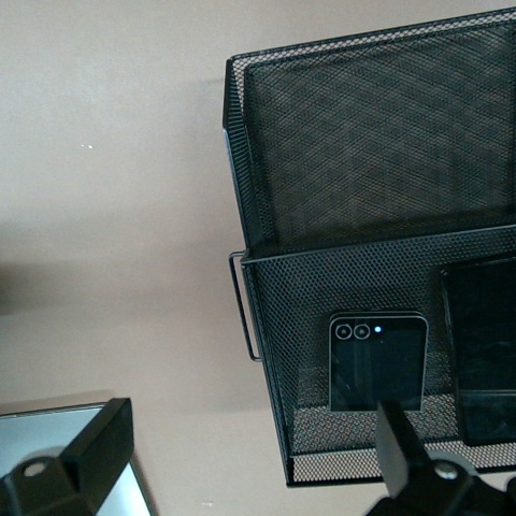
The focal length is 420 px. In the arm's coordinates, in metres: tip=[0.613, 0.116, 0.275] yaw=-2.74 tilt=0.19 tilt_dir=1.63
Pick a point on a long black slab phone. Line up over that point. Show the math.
Long black slab phone: pixel (499, 348)
Where the gripper would land: (282, 282)
Error right in the image ≈ 0.158 m
Error up in the image ≈ -0.048 m
Image right, in the arm's axes = (cos(yaw), sin(yaw)) = (cos(-2.74), sin(-2.74)) = (-0.920, -0.391)
Image up, in the arm's axes = (-sin(yaw), cos(yaw)) = (0.391, -0.920)
Move = error right × image right + error up × image up = 0.158 × (-0.920, -0.391) + (-0.048) × (0.391, -0.920) = (-0.164, -0.018) m
Target = tip + move = (0.613, 0.116) + (-0.164, -0.018) = (0.449, 0.098) m
Length of the move = √((-0.164)² + (-0.018)²) = 0.165 m
Already lined up (within 0.02 m)? 0.165 ≥ 0.02, so no
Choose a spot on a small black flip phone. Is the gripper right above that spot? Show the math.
Small black flip phone: pixel (374, 361)
Where the gripper would land: (282, 282)
Error right in the image ≈ 0.069 m
Error up in the image ≈ -0.058 m
Image right, in the arm's axes = (cos(yaw), sin(yaw)) = (cos(-2.74), sin(-2.74)) = (-0.920, -0.391)
Image up, in the arm's axes = (-sin(yaw), cos(yaw)) = (0.391, -0.920)
Move = error right × image right + error up × image up = 0.069 × (-0.920, -0.391) + (-0.058) × (0.391, -0.920) = (-0.086, 0.026) m
Target = tip + move = (0.613, 0.116) + (-0.086, 0.026) = (0.527, 0.142) m
Length of the move = √((-0.086)² + 0.026²) = 0.090 m
Lined up (within 0.02 m)? 0.090 ≥ 0.02, so no
